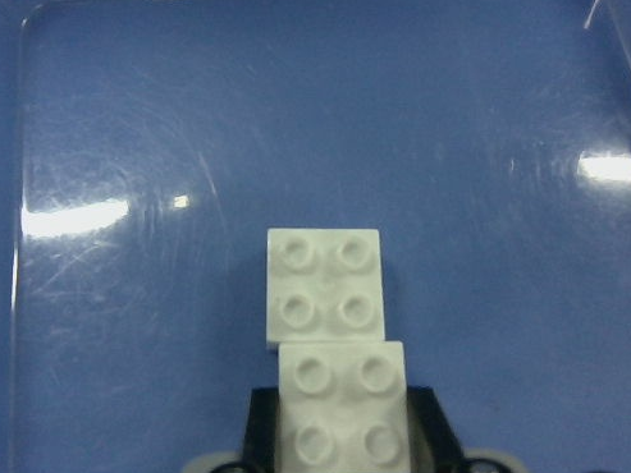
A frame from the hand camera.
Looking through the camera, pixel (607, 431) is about 0.177 m away.
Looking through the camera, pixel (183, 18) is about 0.210 m away.
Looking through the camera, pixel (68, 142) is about 0.193 m away.
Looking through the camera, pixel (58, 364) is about 0.171 m away.
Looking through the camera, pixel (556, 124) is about 0.207 m away.
